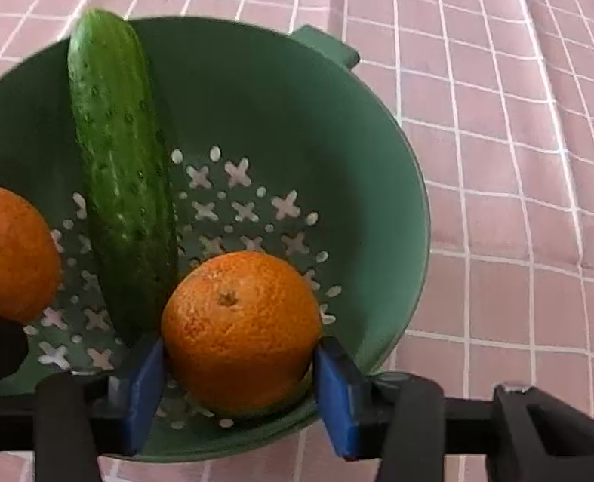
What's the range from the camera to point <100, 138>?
Around 21.8 cm.
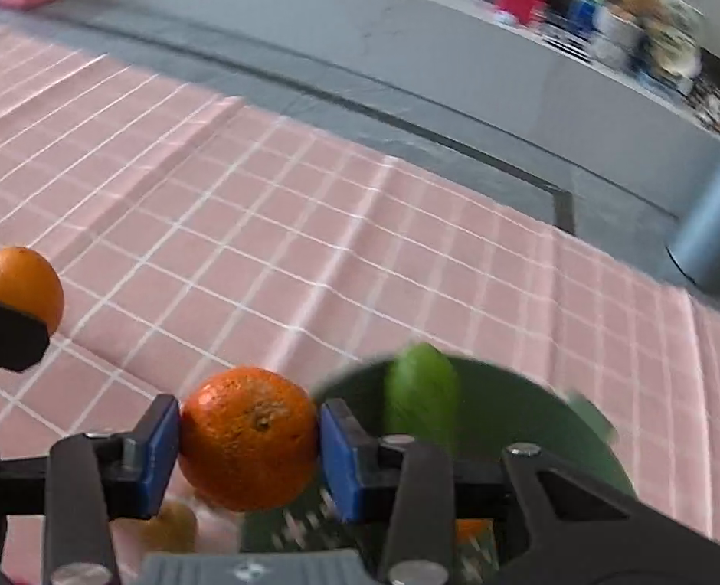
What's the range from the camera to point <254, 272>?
Around 40.1 cm.
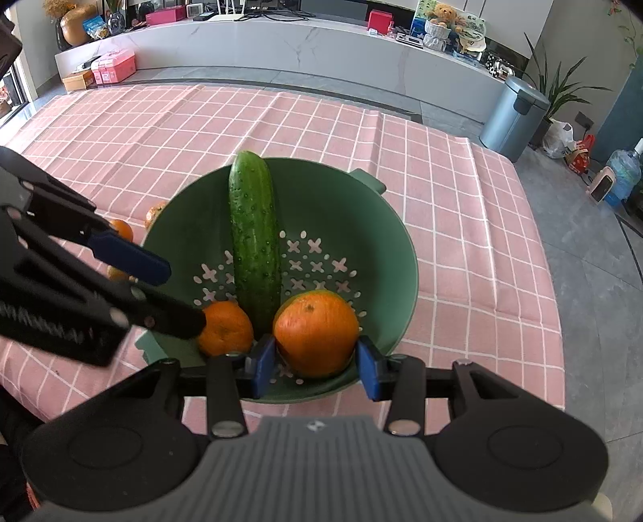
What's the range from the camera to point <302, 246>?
Around 29.5 cm.
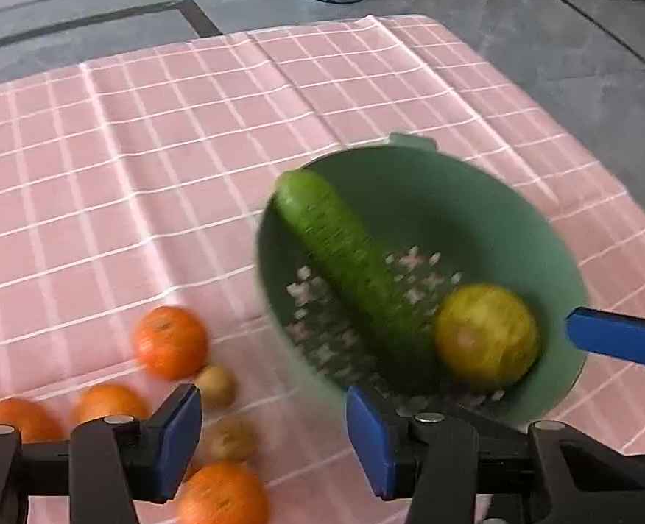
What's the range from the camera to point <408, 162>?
Around 35.7 cm.
